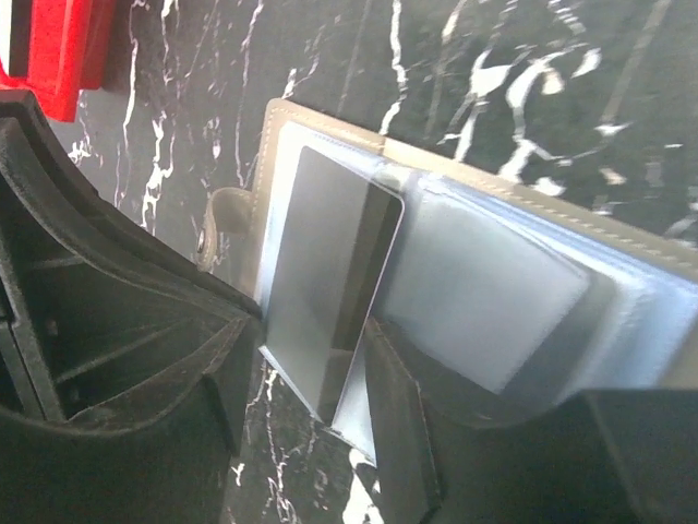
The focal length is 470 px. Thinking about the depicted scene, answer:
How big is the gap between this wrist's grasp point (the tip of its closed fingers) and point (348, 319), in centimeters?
2.0

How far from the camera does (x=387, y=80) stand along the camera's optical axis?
0.149 m

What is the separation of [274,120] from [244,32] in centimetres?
4.1

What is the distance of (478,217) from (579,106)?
36 mm

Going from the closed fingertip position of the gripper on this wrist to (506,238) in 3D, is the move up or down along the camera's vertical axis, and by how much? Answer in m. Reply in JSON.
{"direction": "up", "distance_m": 0.027}

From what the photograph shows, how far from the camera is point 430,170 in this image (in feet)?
0.467

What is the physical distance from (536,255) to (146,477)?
10.3 cm

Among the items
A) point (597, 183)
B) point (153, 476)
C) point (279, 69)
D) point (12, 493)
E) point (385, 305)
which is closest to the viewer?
point (12, 493)

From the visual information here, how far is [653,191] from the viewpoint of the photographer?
0.355 ft

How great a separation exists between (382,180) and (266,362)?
0.344 ft

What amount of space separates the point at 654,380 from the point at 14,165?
0.159 meters

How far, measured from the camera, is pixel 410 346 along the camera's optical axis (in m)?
0.113

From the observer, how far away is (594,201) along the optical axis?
11.6 centimetres

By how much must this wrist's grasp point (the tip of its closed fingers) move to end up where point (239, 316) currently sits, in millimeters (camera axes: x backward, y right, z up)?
(-34, -30, -1)

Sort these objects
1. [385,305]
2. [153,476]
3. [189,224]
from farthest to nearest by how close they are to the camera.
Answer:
[189,224]
[385,305]
[153,476]

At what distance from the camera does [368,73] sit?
0.154 metres

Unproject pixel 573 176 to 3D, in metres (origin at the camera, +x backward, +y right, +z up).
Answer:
(-0.118, 0.054, 0.021)

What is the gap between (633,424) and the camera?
35 millimetres

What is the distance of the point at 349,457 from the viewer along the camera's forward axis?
7.21 inches

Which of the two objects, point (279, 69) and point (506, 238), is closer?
point (506, 238)

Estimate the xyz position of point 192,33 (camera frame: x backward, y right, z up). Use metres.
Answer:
(-0.216, -0.073, 0.107)

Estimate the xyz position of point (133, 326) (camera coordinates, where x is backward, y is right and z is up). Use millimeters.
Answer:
(-153, -72, -22)

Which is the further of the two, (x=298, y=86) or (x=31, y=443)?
(x=298, y=86)

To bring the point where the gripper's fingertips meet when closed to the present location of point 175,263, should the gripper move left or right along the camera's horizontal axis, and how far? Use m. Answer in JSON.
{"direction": "left", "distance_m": 0.051}

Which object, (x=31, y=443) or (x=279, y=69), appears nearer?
(x=31, y=443)

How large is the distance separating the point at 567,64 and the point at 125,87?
0.244 meters

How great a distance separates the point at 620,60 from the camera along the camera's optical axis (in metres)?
0.109
